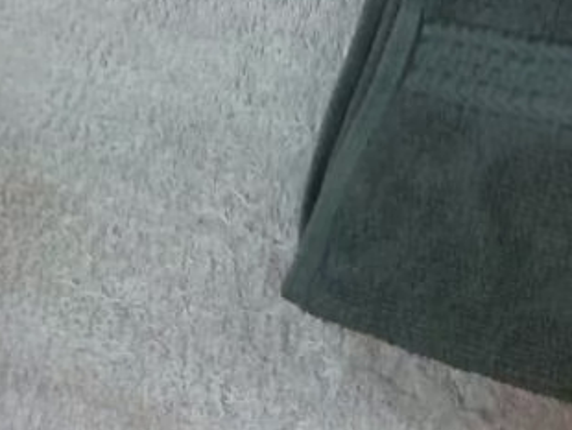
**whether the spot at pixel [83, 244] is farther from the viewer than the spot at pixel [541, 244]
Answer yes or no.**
yes

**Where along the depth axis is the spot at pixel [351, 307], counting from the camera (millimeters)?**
377 millimeters

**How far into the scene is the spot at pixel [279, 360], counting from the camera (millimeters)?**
383 millimeters

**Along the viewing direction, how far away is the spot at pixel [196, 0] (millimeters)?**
429 millimeters

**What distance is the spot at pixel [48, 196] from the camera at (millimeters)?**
434 millimeters

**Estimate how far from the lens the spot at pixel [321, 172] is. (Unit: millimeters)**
394 millimeters

